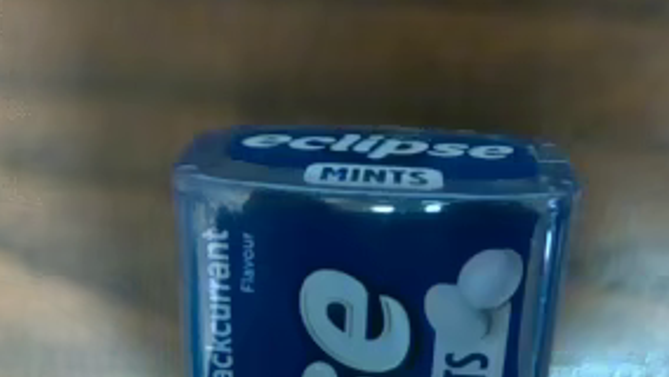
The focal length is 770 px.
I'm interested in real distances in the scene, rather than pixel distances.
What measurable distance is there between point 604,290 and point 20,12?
0.079 meters

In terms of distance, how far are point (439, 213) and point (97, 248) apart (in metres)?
0.053

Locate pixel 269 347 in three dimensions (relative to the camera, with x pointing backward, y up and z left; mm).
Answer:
(-74, -16, 6)

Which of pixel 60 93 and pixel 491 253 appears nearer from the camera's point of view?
pixel 491 253

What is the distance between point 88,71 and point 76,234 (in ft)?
0.071

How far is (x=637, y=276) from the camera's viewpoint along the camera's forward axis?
93 millimetres

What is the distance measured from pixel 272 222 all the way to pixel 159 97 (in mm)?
31

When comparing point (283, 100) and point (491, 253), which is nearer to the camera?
point (491, 253)

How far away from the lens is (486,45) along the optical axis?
88mm

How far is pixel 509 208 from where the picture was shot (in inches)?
2.69

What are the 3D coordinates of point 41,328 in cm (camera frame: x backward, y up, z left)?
(-10.6, -2.0, 4.1)

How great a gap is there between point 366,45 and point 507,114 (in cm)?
1.8

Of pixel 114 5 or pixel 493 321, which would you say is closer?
pixel 493 321

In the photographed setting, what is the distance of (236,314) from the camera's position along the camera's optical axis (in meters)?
0.074

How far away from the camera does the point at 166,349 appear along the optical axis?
4.11 inches

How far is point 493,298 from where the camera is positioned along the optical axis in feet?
0.230

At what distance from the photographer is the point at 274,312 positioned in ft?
0.240

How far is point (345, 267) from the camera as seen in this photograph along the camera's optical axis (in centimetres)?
7.1

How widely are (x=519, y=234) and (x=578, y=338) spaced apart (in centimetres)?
3.5

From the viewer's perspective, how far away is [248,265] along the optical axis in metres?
0.072

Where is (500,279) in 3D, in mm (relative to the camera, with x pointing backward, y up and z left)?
(-70, -8, -15)
